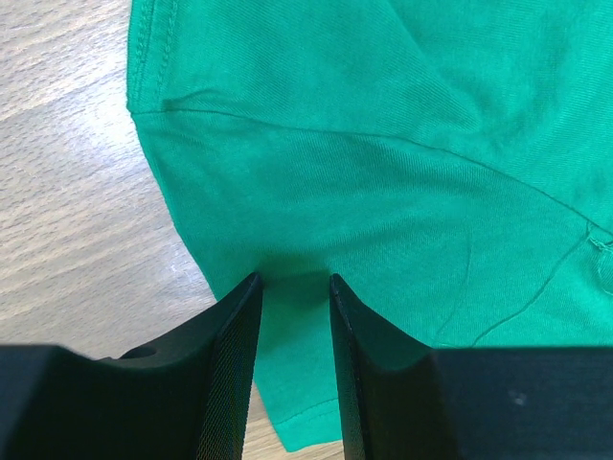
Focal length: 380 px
Q1. Checking: how far is pixel <154, 81> from my camera right now, in meters?
A1. Roughly 0.121 m

Q2. Order pixel <359, 84> and pixel <285, 383> by distance to the camera: which is closest?
A2. Pixel <359, 84>

Q3. Estimate the true distance between pixel <280, 84> and pixel <430, 440>. Use meters.
A3. Roughly 0.116 m

Q4. I'm checking: pixel <170, 179> further than 0.06 m from the camera? Write 1 for yes and 0 for no.
A4. 1

Q5. Pixel <280, 84> is how far from the camera, in meters?
A5. Roughly 0.125 m

